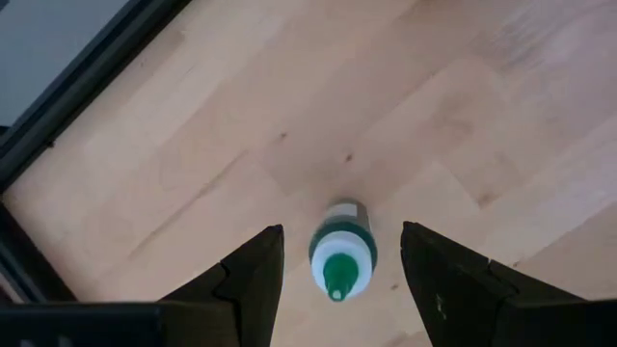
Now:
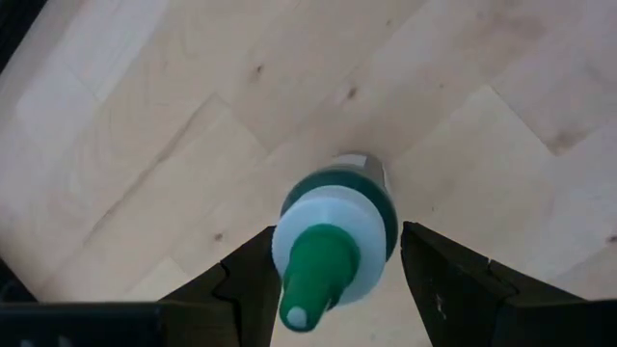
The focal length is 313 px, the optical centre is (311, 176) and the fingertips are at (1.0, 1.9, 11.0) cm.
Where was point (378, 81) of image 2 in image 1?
[367, 151]
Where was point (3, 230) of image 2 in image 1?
[55, 243]
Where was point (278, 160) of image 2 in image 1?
[292, 201]
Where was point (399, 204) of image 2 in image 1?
[378, 238]
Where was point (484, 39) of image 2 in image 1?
[436, 131]
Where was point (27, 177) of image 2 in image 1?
[83, 202]
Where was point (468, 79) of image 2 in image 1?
[425, 155]
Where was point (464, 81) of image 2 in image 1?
[423, 156]
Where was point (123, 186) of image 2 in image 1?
[167, 213]
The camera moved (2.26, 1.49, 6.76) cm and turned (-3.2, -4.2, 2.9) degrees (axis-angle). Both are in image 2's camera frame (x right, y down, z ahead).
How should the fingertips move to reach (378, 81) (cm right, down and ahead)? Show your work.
In image 1: (367, 151)
Lens distortion: small
Corrected for the turn = (367, 151) rotated by (3.2, 4.2, -2.9) degrees = (390, 129)
Disparity in y = 129 - 81 = 48 px
Pixels from centre = 129 - 176 = -47 px
Depth = (focal length * move down - pixels from centre * move ahead) / disparity = (313 * 1.49 - (-47) * 6.76) / 48 = (466.37 - (-317.72)) / 48 = 784.09 / 48 = 16.3 cm
Right of the camera = (x - centre x) * depth / focal length = (378 - 311) * 16.3 / 313 = 3.5 cm
Down from the camera = (y - centre y) * depth / focal length = (81 - 176) * 16.3 / 313 = -4.9 cm
Offset = (right, down, depth) - fingertips = (3.5, -4.9, 16.3) - (1.0, 1.9, 11.0) = (2.5, -6.8, 5.3) cm
Between the fingers? no
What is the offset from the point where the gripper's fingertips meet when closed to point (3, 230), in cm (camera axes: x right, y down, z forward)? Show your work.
In image 1: (55, 243)
Lens distortion: small
Corrected for the turn = (55, 243) rotated by (3.2, 4.2, -2.9) degrees = (97, 233)
Disparity in x = 97 - 3 = 94 px
Pixels from centre = 97 - 311 = -214 px
Depth = (focal length * move right - pixels from centre * move ahead) / disparity = (313 * 2.26 - (-214) * 6.76) / 94 = (707.38 - (-1446.64)) / 94 = 2154.02 / 94 = 22.9 cm
Right of the camera ~ -22.8 cm
Down from the camera ~ 4.0 cm
Offset = (right, down, depth) - fingertips = (-22.8, 4.0, 22.9) - (1.0, 1.9, 11.0) = (-23.8, 2.1, 11.9) cm
Between the fingers? no
